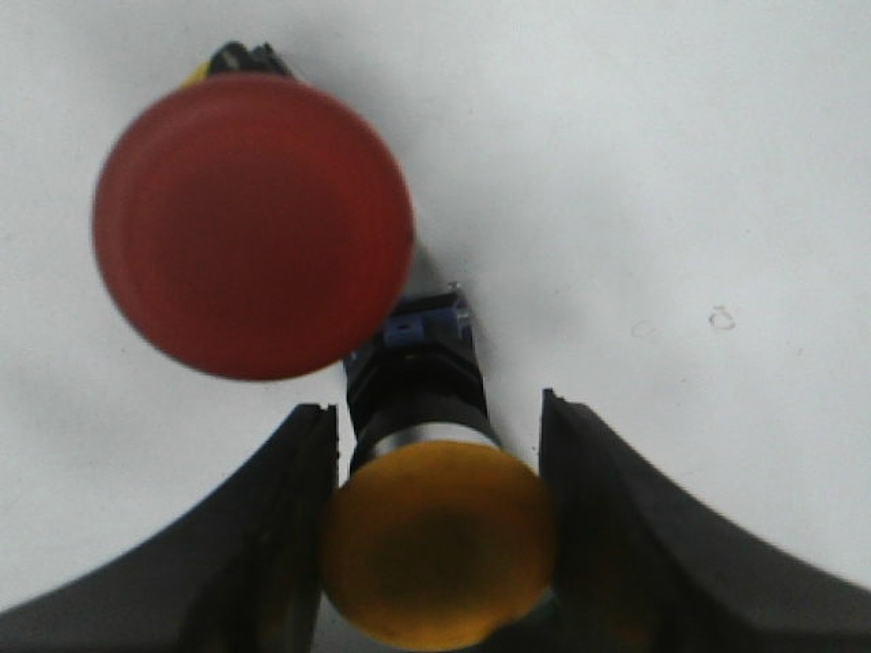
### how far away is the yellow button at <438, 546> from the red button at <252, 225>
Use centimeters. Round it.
5 centimeters

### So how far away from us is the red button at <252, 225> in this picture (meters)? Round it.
0.08 meters

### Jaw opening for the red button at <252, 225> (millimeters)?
38 millimeters

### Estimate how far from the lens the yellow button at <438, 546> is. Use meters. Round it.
0.10 meters

